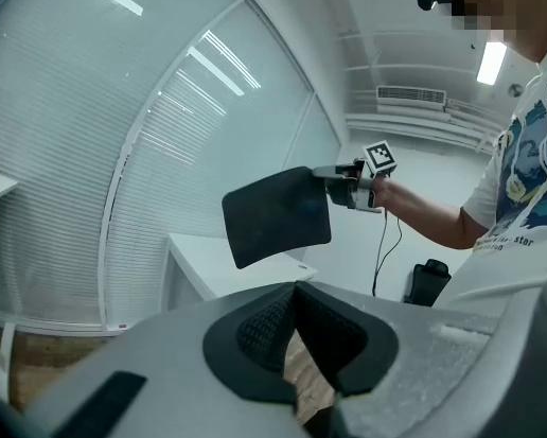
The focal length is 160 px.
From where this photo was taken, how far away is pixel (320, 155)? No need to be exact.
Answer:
192 centimetres.
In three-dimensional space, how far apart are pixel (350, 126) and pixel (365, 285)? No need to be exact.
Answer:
255 centimetres.
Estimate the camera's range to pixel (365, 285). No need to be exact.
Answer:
199 centimetres.
